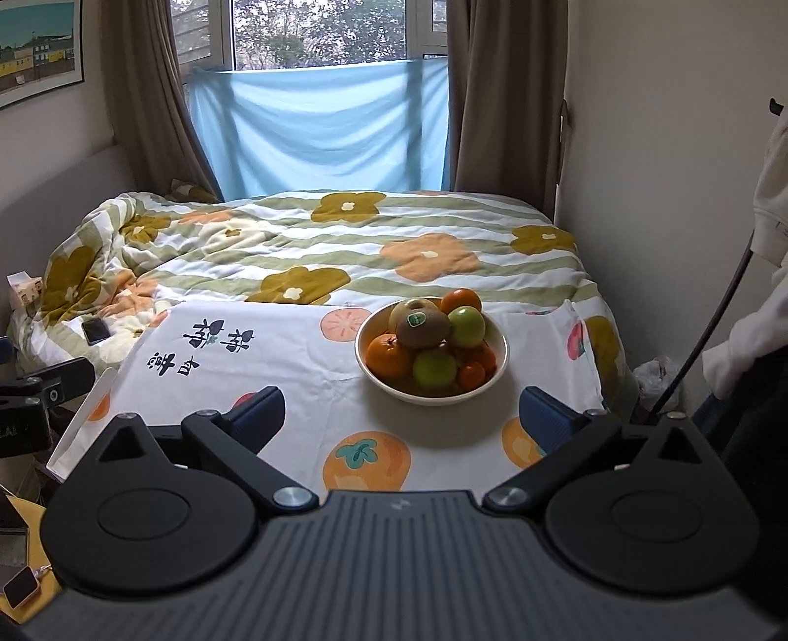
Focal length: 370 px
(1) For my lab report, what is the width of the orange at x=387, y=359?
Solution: 2.3 in
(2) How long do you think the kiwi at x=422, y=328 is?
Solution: 2.6 in
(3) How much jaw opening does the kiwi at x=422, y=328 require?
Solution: 1.8 in
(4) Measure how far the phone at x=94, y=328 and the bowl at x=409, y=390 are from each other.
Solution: 38.7 in
